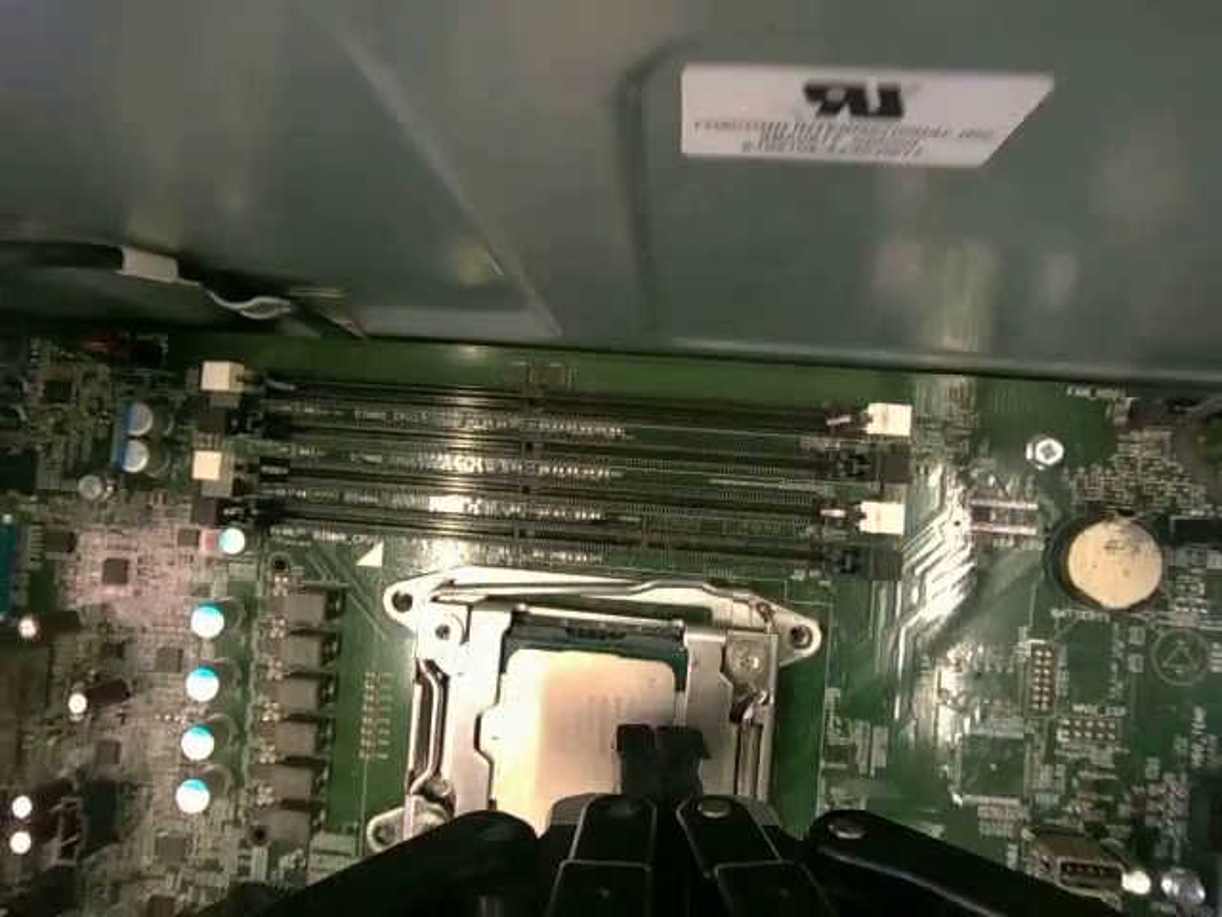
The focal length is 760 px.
Q1. Teleop here, how wide is the coin battery so I can set the jaws?
A1. 2.0 centimetres

Q2. Judging from the image, how far is the cpu at pixel (558, 705) from the coin battery at pixel (1112, 558)?
(A) 6.9 centimetres
(B) 44.7 centimetres
(C) 23.9 centimetres
(D) 12.8 centimetres
A2. (D) 12.8 centimetres

